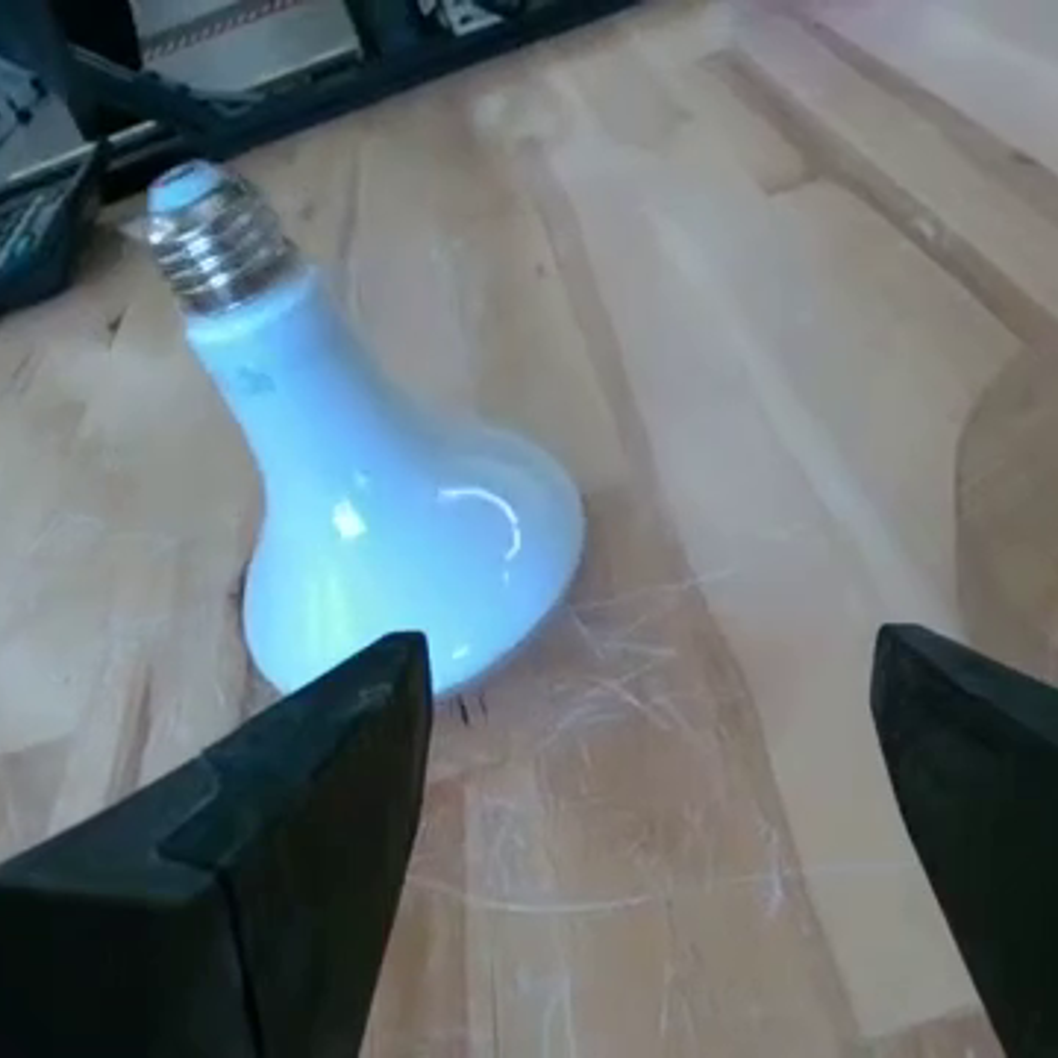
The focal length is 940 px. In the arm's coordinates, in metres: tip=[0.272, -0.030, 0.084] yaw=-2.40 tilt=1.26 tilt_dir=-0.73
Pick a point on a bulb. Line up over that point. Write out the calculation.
Bulb: pixel (377, 515)
Spot straight below the gripper: (766, 1012)
Offset right in the image ≈ -0.063 m
Offset up in the image ≈ 0.092 m
Image right, in the arm's axes = (cos(yaw), sin(yaw)) = (cos(-2.40), sin(-2.40)) = (-0.737, -0.675)
Image up, in the arm's axes = (-sin(yaw), cos(yaw)) = (0.675, -0.737)
Move = offset right × image right + offset up × image up = -0.063 × (-0.737, -0.675) + 0.092 × (0.675, -0.737) = (0.109, -0.025) m
New position = tip + move = (0.272, -0.030) + (0.109, -0.025) = (0.381, -0.055) m
Distance to move = √(0.109² + (-0.025)²) = 0.112 m
Lined up before the move (within 0.02 m)? 0.112 ≥ 0.02, so no
